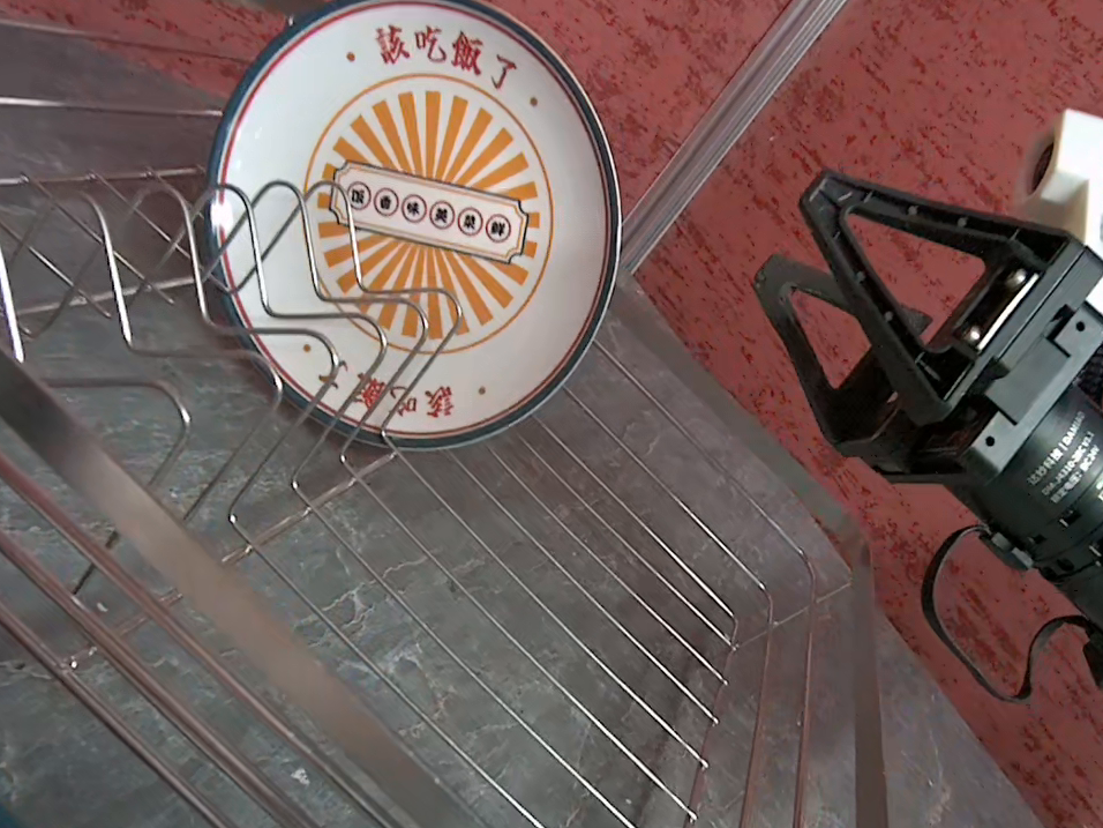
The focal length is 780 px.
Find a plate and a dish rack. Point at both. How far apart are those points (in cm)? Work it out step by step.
Plate: pixel (421, 293), depth ≈ 32.5 cm
Dish rack: pixel (499, 683), depth ≈ 33.7 cm
Offset across the image ≈ 15.8 cm
Depth offset = 33.7 - 32.5 = 1.2 cm
Distance = √(offset across the image² + depth offset²) = √(15.8² + 1.2²) = 15.8 cm
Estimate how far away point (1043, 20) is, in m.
0.71
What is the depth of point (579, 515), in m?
0.47
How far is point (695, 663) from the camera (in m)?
0.45
